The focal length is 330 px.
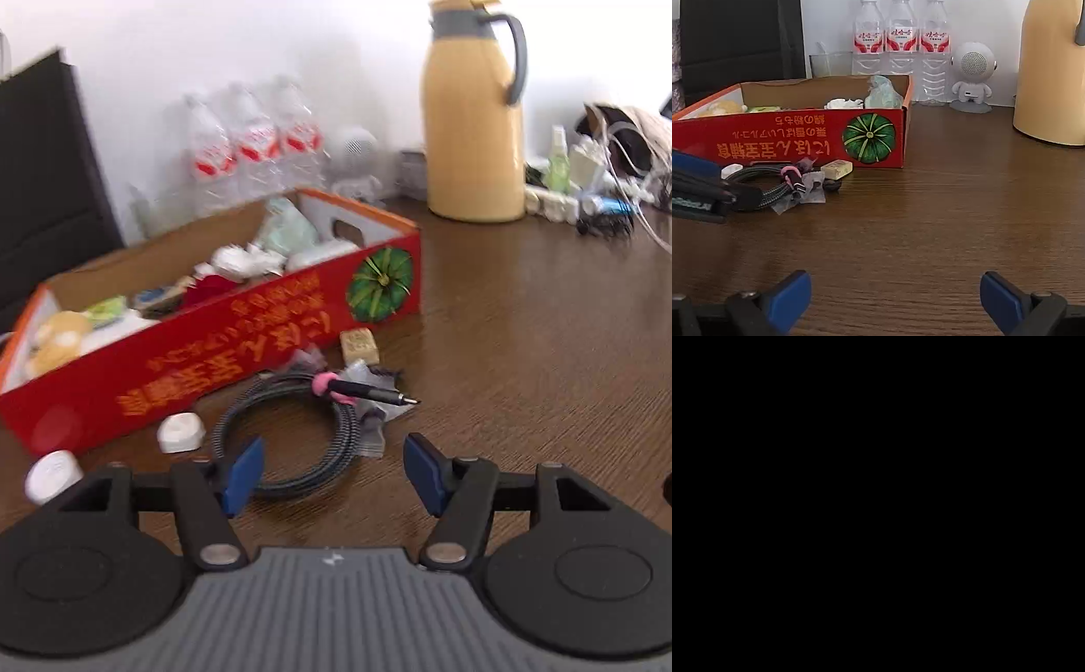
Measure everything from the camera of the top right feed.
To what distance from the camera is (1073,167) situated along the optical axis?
372 mm

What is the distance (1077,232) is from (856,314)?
0.208m

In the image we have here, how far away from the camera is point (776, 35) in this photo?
543 millimetres

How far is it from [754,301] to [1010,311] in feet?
0.265

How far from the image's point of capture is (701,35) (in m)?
0.563

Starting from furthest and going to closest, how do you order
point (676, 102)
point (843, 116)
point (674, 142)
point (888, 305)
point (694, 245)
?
point (676, 102) → point (674, 142) → point (843, 116) → point (694, 245) → point (888, 305)

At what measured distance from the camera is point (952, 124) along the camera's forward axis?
52.4 cm

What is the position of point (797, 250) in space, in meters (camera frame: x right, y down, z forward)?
(-0.065, 0.065, 0.248)

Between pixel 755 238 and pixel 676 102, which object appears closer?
pixel 755 238

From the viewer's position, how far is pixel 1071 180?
342mm

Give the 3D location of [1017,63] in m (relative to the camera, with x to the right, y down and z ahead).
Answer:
(0.285, -0.224, 0.613)

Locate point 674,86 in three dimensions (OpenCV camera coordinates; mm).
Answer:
(-472, -198, 634)

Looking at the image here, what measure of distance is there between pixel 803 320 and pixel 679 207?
102mm

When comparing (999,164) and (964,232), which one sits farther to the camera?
(999,164)

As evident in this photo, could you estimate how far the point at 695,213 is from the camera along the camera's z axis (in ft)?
0.539

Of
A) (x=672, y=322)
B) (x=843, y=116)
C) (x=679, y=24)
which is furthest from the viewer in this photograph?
(x=679, y=24)

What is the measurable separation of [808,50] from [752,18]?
15.8cm

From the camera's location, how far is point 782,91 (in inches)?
22.71

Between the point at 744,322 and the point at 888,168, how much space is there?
1.022ft

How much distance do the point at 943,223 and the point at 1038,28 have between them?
0.345 metres

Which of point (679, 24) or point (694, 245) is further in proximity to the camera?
point (679, 24)

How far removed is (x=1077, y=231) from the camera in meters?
0.251

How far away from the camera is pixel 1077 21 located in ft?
1.186
